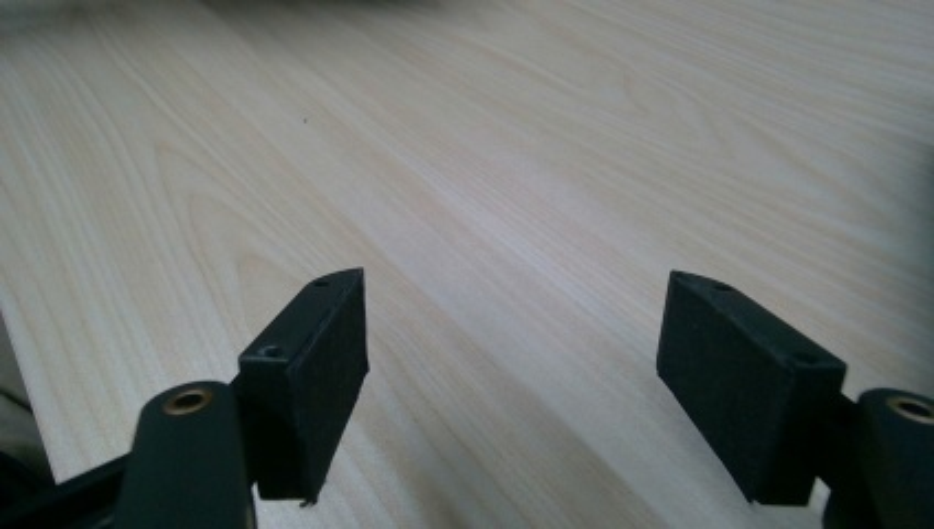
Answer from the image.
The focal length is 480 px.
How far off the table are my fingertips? I'd estimate 31 mm.
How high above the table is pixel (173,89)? Its height is 0 mm.
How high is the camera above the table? It's 124 mm up.
